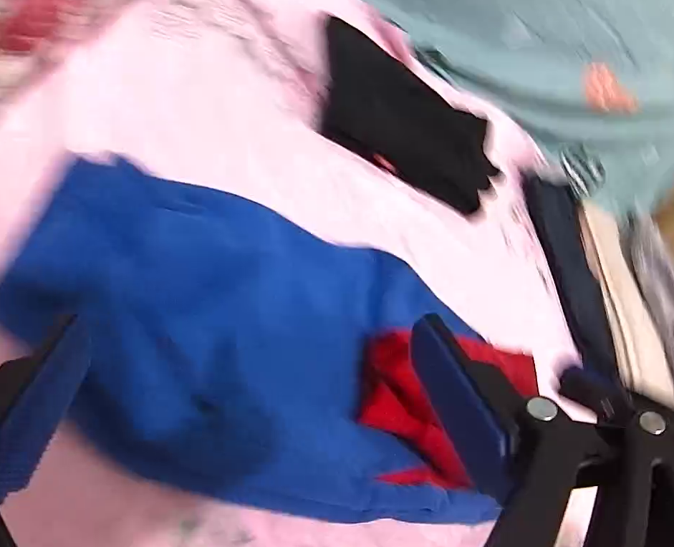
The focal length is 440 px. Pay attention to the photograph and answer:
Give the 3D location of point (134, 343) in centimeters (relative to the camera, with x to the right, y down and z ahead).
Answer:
(-8.6, 3.3, 17.6)

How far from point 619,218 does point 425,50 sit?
29.29 inches

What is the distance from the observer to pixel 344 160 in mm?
418

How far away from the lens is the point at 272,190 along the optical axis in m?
0.333

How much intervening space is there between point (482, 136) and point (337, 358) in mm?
412

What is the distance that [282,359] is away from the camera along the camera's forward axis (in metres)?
0.243

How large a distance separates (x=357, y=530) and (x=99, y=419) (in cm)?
15.7

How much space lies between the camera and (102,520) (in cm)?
14.7

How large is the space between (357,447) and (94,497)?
0.468 ft

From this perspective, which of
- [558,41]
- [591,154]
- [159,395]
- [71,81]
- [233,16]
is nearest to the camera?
[159,395]

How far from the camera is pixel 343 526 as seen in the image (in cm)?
22.2

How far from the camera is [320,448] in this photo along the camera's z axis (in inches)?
8.78

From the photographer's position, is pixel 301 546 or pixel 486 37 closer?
pixel 301 546

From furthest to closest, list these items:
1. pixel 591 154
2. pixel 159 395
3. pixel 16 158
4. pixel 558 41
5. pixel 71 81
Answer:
pixel 591 154
pixel 558 41
pixel 71 81
pixel 16 158
pixel 159 395

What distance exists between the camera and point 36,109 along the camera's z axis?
21.7 centimetres

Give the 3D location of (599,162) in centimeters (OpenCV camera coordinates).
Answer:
(64.2, -22.6, 89.6)

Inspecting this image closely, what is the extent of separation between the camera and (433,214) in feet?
1.590

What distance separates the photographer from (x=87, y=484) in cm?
15.1

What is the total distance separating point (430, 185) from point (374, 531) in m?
0.363

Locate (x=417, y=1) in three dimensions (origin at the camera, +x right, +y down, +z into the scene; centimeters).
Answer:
(15.0, -42.4, 60.4)

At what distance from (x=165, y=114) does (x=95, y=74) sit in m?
0.064

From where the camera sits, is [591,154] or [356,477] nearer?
[356,477]

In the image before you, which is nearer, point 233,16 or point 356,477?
point 356,477
